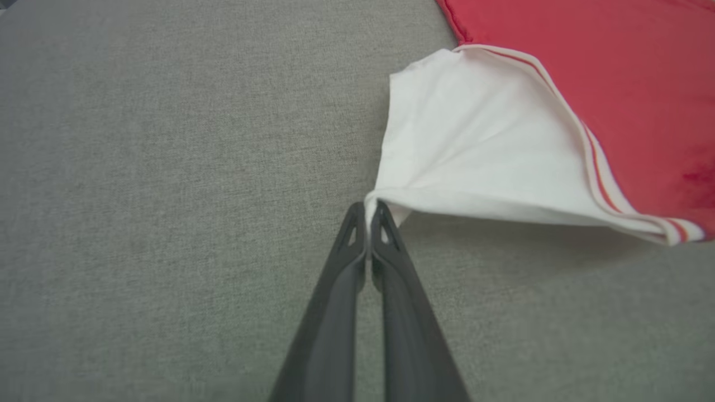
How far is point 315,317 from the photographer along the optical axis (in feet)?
0.199

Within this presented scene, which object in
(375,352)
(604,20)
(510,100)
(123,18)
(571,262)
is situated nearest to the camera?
(375,352)

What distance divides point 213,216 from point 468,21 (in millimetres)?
232

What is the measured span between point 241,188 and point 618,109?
0.262m

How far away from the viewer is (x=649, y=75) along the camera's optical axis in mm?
205

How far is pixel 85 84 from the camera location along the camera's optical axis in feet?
0.568

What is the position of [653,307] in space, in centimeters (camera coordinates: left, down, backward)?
(-16.1, 6.3, -13.8)

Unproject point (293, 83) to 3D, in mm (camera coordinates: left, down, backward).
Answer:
(41, -70, -175)

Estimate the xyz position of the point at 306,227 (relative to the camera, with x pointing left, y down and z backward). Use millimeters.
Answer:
(26, 18, -139)

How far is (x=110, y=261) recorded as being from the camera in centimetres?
12.8

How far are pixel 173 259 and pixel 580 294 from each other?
20.6 cm

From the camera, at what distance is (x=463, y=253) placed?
140mm

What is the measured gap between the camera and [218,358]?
0.117 meters

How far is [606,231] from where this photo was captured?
15.0cm

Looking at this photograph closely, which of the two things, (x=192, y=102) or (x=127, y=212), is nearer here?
(x=127, y=212)

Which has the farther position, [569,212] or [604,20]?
[604,20]

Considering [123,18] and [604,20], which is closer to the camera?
[123,18]

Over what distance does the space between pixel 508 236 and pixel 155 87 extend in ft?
0.760

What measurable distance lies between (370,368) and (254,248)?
0.255ft

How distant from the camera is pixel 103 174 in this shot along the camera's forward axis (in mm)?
144

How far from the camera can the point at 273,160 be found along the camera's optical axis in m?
0.152

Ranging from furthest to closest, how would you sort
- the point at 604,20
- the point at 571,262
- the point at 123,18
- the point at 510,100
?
the point at 604,20
the point at 123,18
the point at 510,100
the point at 571,262
